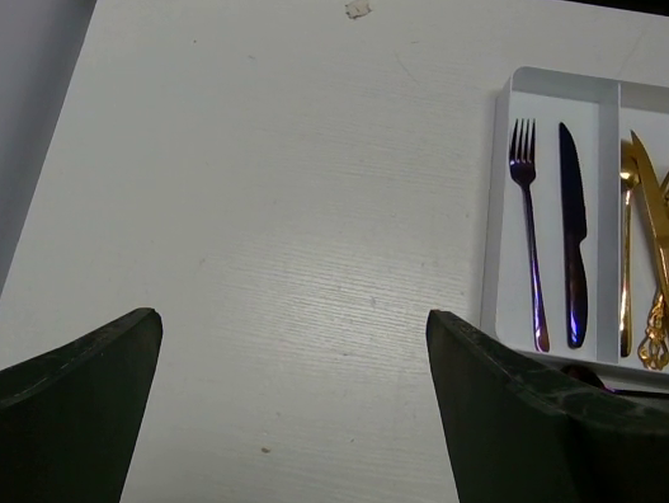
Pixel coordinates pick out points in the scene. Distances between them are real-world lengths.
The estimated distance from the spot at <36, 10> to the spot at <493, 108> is 17.8 in.
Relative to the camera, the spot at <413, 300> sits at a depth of 17.4 in.
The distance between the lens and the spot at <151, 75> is 19.2 in.
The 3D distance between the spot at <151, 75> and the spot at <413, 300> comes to 13.2 in.
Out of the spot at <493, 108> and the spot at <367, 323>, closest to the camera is the spot at <367, 323>.
